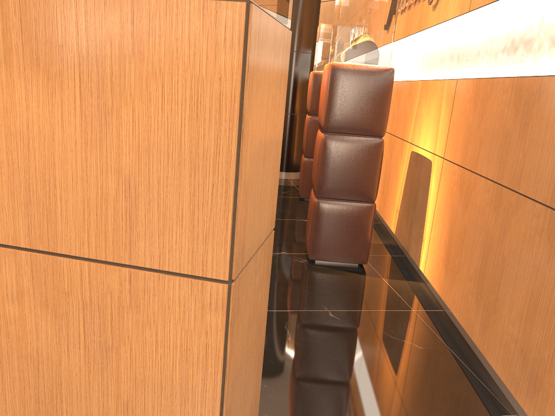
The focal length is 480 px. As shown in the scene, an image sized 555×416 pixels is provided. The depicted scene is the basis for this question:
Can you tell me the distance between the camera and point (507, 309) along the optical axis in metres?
2.19

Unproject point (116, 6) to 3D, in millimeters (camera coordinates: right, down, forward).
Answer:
(-287, -360, 857)

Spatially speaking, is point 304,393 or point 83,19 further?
point 304,393

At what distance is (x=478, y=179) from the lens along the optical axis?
8.62 feet

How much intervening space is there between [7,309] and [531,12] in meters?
2.39

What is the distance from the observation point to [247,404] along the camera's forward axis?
1.27m

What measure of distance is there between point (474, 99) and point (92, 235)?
2.45 metres

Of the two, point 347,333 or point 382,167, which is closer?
point 347,333

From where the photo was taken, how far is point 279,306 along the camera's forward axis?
2.96 metres

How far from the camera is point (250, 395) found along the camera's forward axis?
4.24 feet

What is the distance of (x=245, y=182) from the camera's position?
93 cm

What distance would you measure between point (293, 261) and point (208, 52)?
2.97 meters

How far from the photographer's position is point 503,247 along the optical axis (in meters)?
2.27

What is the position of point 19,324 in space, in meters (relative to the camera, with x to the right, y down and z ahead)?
(-0.57, 0.26, 1.06)

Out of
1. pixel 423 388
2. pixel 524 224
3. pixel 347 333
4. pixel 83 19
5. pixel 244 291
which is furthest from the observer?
pixel 347 333

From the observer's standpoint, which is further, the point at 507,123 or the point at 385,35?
the point at 385,35

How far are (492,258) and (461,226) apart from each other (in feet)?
1.46

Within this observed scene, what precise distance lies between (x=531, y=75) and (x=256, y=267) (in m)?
1.74

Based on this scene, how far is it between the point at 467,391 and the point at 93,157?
2055 millimetres

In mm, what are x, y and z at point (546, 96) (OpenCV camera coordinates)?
(1128, -469, 2015)

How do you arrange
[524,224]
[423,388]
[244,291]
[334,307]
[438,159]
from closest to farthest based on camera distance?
[244,291], [524,224], [423,388], [334,307], [438,159]

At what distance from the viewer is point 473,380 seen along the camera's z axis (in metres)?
2.35

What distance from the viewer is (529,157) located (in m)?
2.11
